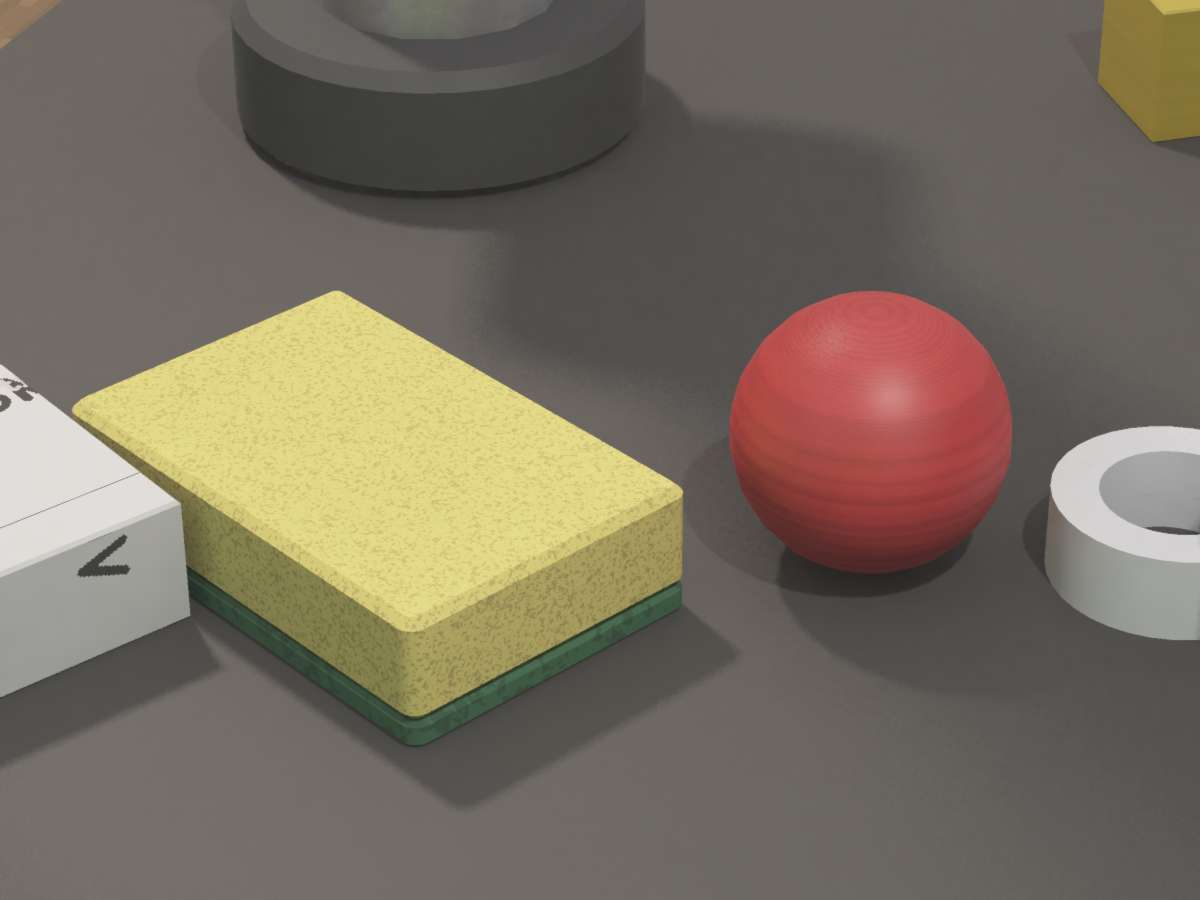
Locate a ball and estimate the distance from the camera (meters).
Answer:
[871, 432], 0.657 meters

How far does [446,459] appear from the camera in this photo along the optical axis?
0.68 metres

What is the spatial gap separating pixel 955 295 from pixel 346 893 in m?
0.26

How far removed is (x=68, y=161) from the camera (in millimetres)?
856

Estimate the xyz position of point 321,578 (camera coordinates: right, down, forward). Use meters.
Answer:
(-0.054, 0.025, 0.645)

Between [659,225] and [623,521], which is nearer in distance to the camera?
[623,521]

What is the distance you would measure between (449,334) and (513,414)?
9.2cm

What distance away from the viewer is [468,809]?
2.061 feet

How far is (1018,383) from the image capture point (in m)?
0.76

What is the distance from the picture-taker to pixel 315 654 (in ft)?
2.17

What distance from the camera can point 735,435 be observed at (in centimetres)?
67.9

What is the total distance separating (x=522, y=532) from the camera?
0.65 meters

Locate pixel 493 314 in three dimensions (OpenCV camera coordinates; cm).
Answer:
(-2.5, -3.2, 78.8)

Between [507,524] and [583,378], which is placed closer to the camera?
[507,524]

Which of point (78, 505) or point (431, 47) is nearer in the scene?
point (78, 505)

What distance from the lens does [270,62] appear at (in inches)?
32.85

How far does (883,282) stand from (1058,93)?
0.381ft

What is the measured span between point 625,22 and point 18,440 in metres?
0.23
